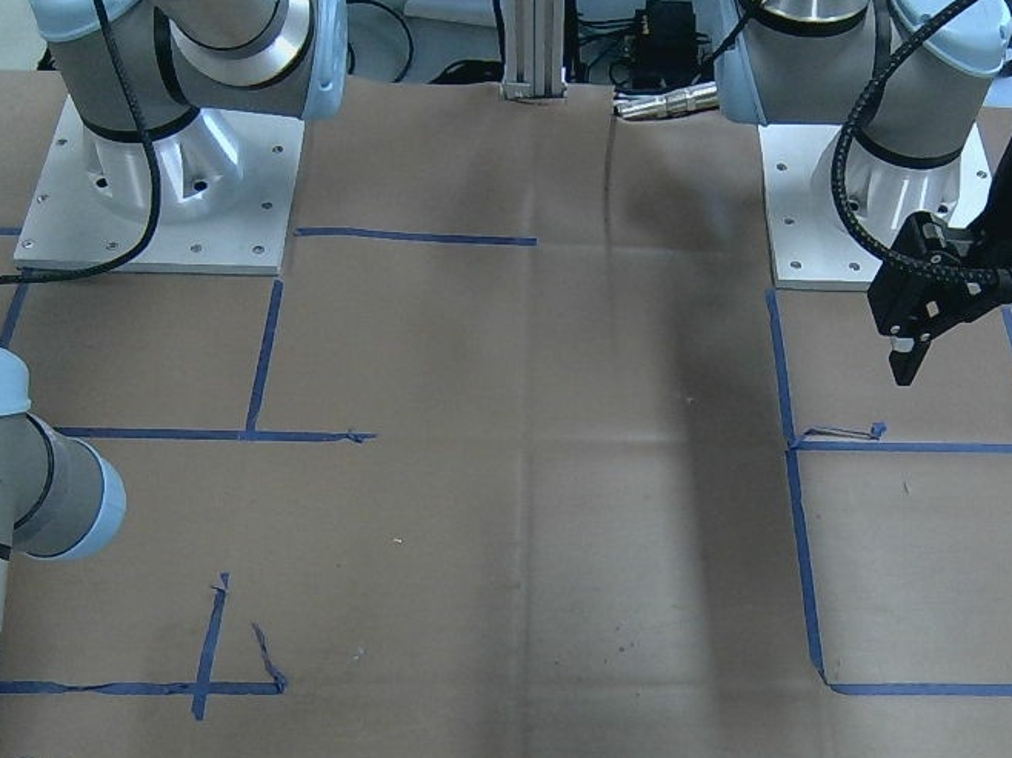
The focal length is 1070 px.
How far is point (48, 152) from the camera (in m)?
1.109
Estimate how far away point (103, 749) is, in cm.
81.3
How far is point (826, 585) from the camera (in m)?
0.911
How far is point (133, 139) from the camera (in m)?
1.001
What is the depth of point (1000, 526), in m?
0.951
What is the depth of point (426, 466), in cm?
95.3
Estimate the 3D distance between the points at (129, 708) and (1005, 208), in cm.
70.8
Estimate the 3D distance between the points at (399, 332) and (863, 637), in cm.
51.7
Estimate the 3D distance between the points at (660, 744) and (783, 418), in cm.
33.8
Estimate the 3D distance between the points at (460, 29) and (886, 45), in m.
1.605
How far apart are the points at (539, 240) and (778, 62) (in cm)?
29.7
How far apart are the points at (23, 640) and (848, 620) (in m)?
0.671
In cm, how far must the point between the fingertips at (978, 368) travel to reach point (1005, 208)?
12.7
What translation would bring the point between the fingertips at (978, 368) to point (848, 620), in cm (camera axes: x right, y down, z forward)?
-0.6, 16.6, 30.1
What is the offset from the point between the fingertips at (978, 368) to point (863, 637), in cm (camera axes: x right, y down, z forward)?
0.6, 17.9, 29.4
